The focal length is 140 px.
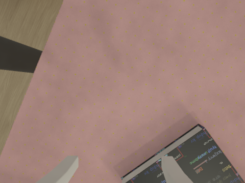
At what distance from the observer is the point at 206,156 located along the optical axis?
165mm

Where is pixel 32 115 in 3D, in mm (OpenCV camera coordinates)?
(-121, 32, 204)

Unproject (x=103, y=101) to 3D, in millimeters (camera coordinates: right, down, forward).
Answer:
(-25, 14, 193)

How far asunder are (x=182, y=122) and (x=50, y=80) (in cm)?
18.5

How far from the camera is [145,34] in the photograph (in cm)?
18.3

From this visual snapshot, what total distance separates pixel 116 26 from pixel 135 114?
0.387 feet

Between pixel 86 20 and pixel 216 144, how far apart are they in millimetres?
224

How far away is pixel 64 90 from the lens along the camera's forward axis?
198 mm

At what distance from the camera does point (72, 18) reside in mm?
192

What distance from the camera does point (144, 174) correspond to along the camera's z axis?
173mm

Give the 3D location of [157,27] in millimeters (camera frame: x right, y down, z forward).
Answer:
(46, -83, 181)

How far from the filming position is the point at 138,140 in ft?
0.626

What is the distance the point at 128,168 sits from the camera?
0.194 m

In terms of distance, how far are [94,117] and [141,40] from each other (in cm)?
11.9

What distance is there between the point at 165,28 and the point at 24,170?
0.270 meters

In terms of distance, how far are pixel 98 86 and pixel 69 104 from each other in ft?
0.153

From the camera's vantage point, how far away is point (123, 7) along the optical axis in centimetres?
18.5

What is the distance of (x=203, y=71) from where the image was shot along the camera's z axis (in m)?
0.178
